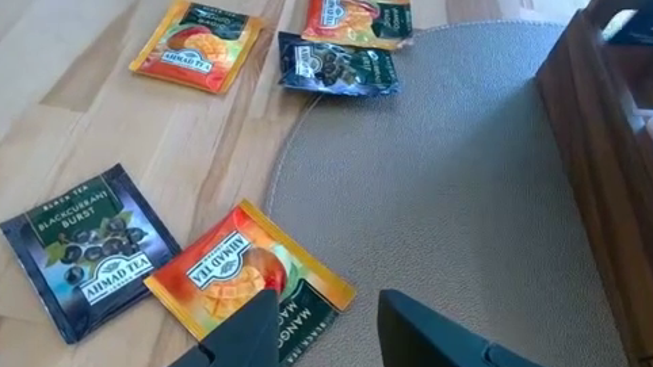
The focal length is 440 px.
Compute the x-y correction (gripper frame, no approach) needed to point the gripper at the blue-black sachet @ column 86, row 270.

Go 10.9 cm to the left and 3.4 cm down.

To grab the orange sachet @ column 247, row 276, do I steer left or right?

Left for the orange sachet @ column 247, row 276.

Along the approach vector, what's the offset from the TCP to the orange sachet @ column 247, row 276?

Around 9.0 cm to go.

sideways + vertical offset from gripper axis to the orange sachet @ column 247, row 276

In the gripper's frame, pointing the fingers straight at the orange sachet @ column 247, row 276 calls for a shift of 3.3 cm to the left and 3.7 cm down.

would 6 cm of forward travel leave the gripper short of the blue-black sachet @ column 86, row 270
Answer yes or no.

Yes.

